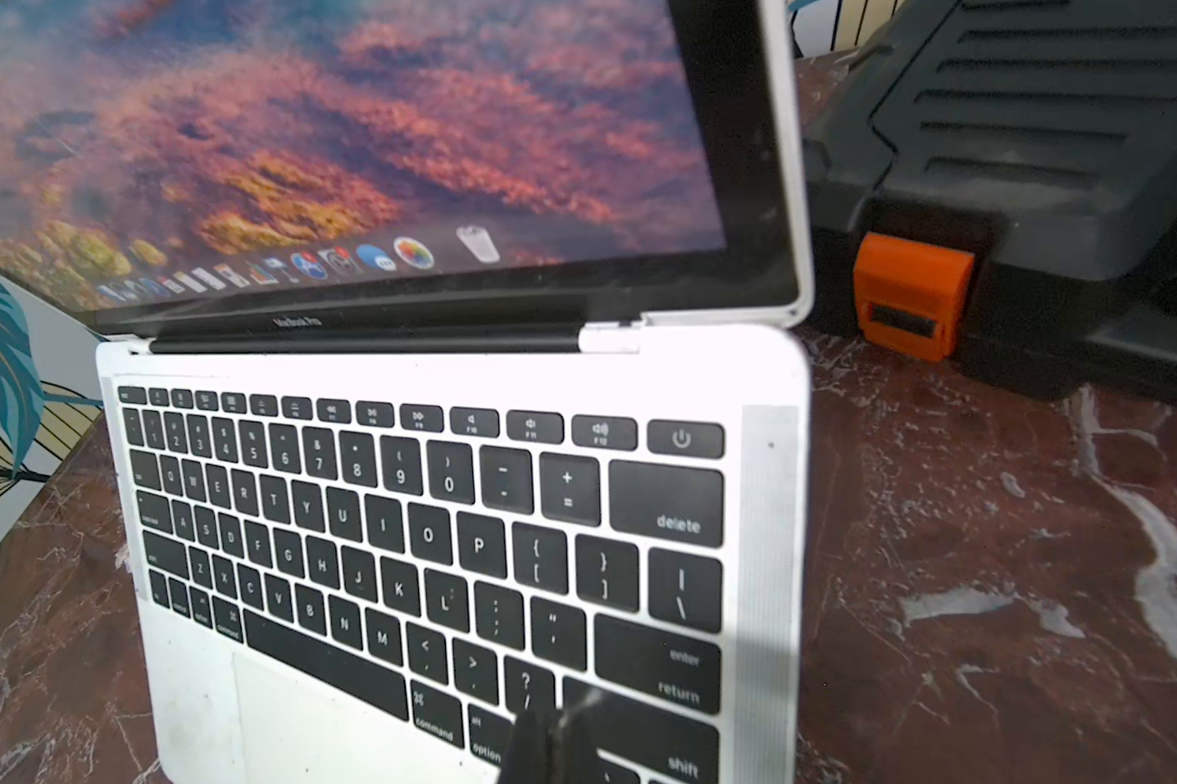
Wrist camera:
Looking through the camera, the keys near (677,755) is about 5.2 in away.
